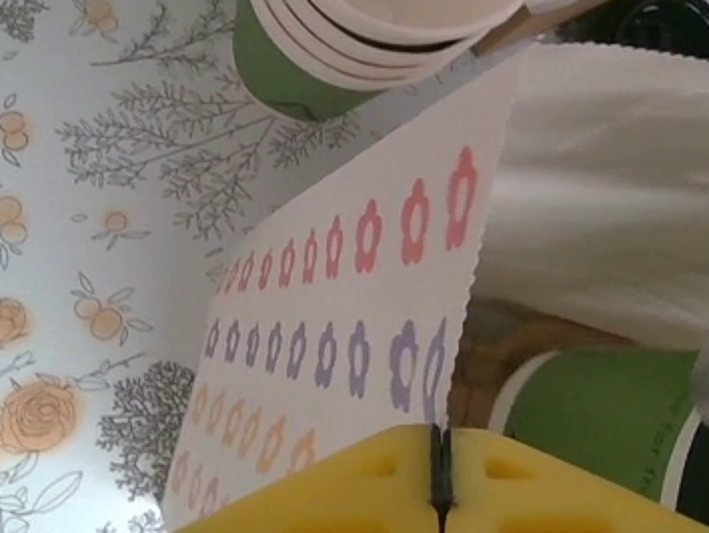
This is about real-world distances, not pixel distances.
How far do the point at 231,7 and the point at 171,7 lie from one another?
2.7 cm

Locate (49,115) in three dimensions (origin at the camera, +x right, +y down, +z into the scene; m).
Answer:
(-0.129, -0.064, 0.336)

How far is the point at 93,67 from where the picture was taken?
342 millimetres

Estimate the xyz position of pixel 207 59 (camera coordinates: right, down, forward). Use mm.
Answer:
(-67, -95, 356)

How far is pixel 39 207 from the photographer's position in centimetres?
33.3

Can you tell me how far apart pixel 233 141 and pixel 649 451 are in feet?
0.782

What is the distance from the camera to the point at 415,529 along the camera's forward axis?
7.1cm

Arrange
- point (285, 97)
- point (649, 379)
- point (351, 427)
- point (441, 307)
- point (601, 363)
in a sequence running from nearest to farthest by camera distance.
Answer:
point (441, 307) → point (351, 427) → point (649, 379) → point (601, 363) → point (285, 97)

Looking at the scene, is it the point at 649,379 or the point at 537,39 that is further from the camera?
the point at 537,39

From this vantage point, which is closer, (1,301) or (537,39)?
(1,301)

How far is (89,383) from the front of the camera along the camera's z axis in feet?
1.096

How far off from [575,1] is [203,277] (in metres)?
0.217

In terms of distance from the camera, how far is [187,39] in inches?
13.94

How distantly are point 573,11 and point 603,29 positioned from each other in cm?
2.2

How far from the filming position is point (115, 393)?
0.336m

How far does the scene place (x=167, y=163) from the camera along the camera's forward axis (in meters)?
0.348

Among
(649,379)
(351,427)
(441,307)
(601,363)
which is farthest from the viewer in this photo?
(601,363)

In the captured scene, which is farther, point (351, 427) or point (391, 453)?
point (351, 427)

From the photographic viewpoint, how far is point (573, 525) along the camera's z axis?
0.237ft

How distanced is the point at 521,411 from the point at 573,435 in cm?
3.0

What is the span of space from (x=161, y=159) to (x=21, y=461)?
0.434 feet

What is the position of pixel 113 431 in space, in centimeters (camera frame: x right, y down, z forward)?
(-9.7, 6.6, 33.5)

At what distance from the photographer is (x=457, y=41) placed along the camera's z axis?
235mm
